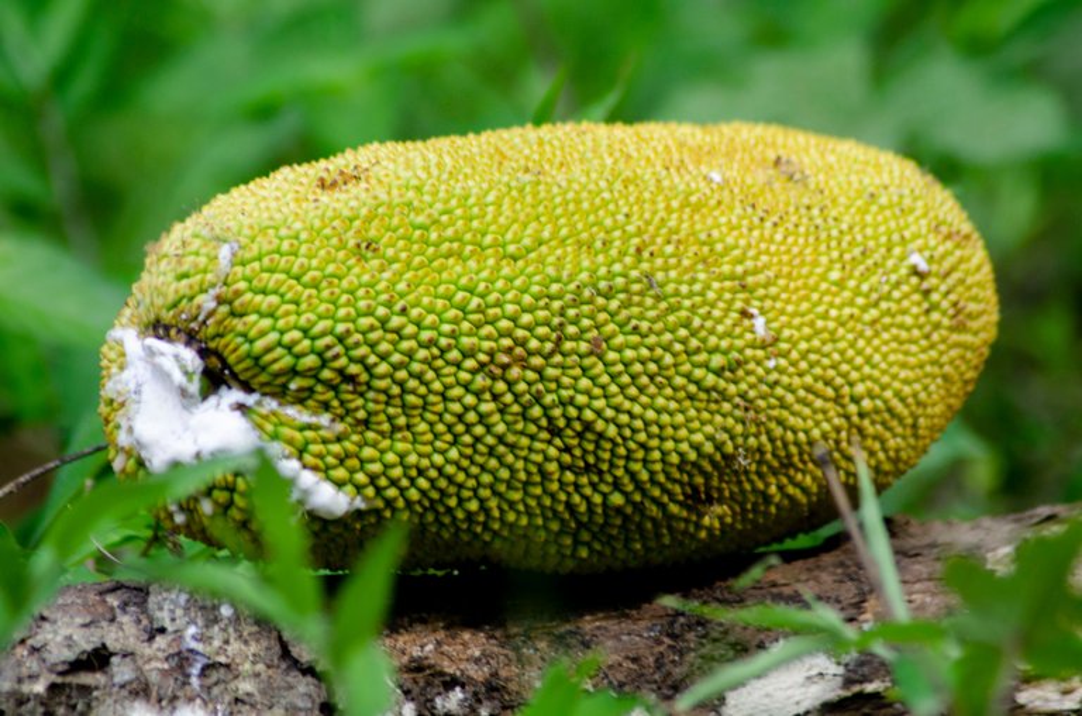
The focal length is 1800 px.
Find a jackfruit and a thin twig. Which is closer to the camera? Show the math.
Jackfruit: pixel (558, 343), depth ~ 83.9 cm
Thin twig: pixel (851, 522), depth ~ 67.8 cm
Depths: 67.8 < 83.9
Answer: thin twig
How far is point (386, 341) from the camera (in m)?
0.82
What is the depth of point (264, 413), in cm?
81.9
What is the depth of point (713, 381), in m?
0.86
